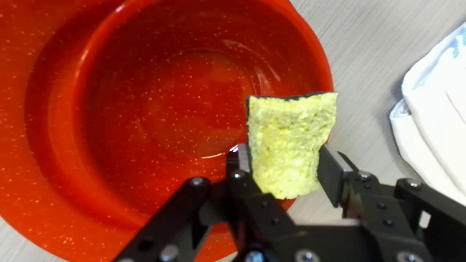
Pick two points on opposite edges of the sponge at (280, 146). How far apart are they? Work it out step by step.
Real span ≈ 4.4 cm
Endpoints: (249, 148), (322, 145)
Span in the image = sqrt((322 - 249)^2 + (148 - 145)^2) = 73 px
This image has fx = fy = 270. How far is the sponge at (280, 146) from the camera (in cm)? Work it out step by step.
Depth = focal length * real span / span in the image = 270 * 4.4 / 73 = 16.3 cm
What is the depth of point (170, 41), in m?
0.187
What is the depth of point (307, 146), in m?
0.157
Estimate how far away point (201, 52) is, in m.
0.203
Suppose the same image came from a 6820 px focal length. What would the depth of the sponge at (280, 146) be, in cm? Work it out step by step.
Depth = focal length * real span / span in the image = 6820 * 4.4 / 73 = 411.1 cm
